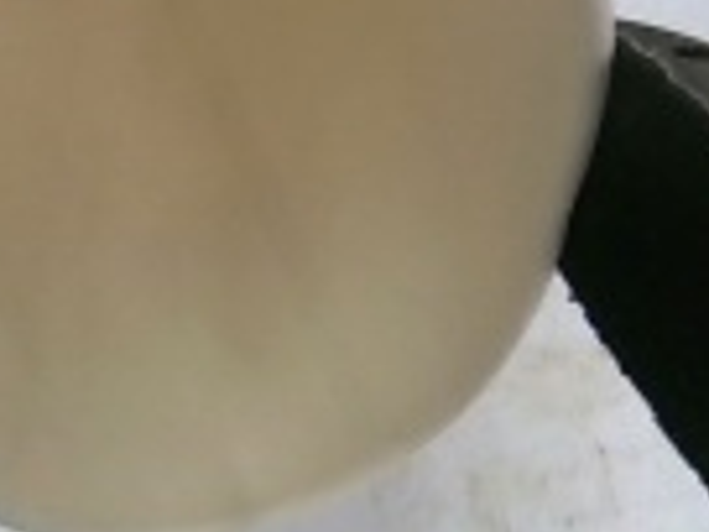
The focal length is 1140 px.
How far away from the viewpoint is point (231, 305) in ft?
0.435

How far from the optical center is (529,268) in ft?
0.380

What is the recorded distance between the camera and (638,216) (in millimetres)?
103

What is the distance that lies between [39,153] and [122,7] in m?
0.035

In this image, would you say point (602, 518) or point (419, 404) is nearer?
point (419, 404)

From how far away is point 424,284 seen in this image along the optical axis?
12.6cm

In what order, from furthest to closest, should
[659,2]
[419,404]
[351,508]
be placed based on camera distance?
[659,2], [351,508], [419,404]

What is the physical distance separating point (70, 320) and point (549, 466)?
0.502ft

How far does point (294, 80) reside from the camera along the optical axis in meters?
0.146

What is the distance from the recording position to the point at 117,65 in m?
0.164

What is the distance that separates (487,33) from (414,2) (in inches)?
0.51

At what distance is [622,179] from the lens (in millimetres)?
105

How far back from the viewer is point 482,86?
115 mm

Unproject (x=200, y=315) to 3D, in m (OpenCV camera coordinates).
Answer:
(-0.018, 0.006, 0.130)

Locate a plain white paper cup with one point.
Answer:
[231,96]

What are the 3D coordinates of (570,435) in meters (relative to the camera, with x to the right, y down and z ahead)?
(0.044, 0.035, 0.255)

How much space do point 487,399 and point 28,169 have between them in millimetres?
134
